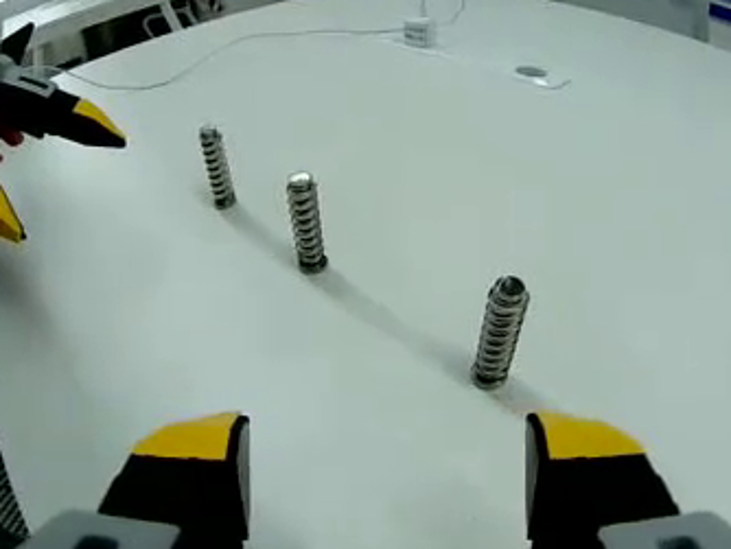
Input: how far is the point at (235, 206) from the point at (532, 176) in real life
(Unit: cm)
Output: 21.7 cm
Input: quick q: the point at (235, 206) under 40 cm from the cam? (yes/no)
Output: Yes
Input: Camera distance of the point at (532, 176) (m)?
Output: 0.322 m
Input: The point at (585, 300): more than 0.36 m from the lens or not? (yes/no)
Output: No
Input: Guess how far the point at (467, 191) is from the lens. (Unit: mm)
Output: 312 mm
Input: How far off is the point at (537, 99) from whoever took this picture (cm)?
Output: 43.3 cm
